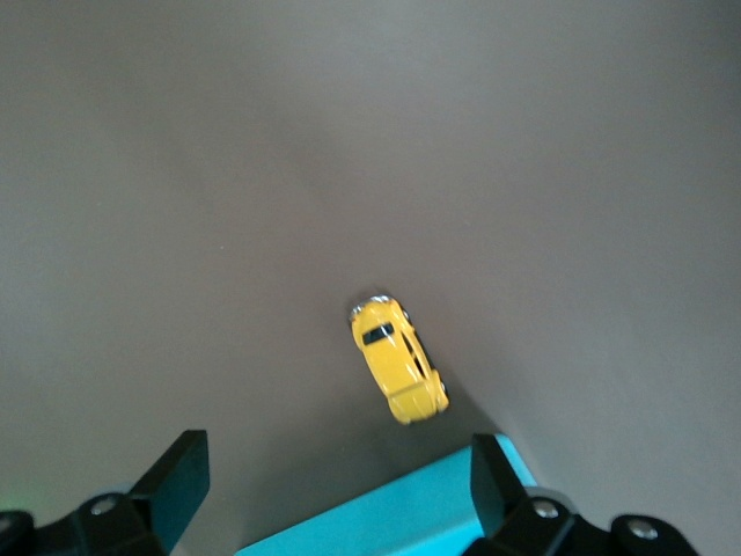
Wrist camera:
Compared with the jaws, the yellow beetle car is off to the right.
The approach depth from the fingertips to the yellow beetle car is about 18.0 cm.
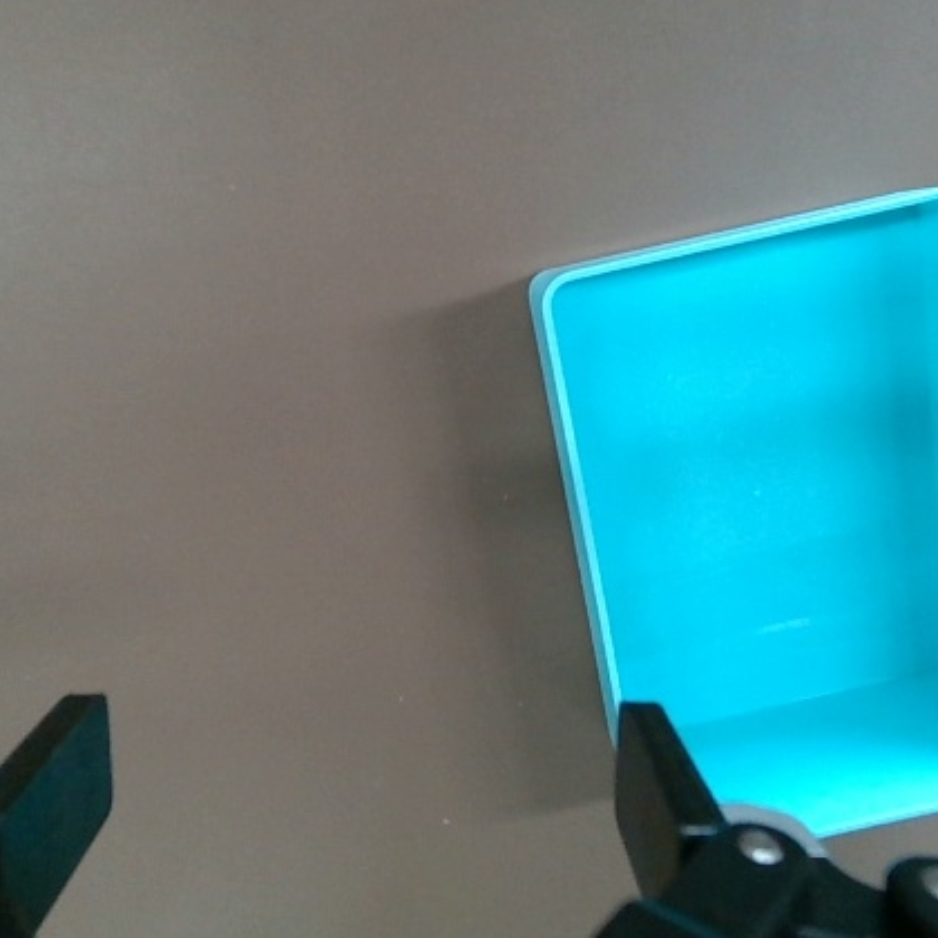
Compared with the jaws, the turquoise bin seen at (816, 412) is off to the right.
The approach depth from the fingertips to the turquoise bin is about 34.1 cm.
